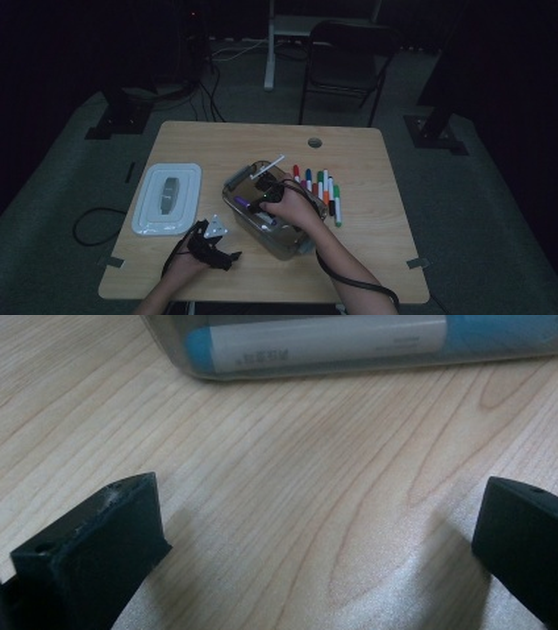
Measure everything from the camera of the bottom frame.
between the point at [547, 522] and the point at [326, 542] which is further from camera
the point at [326, 542]
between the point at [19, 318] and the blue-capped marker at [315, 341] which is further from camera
the point at [19, 318]
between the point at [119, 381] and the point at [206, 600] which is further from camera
the point at [119, 381]
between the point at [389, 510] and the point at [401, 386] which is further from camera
the point at [401, 386]
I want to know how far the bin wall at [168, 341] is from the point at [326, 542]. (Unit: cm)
8.6 cm
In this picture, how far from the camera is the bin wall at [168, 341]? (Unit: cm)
10.9 cm
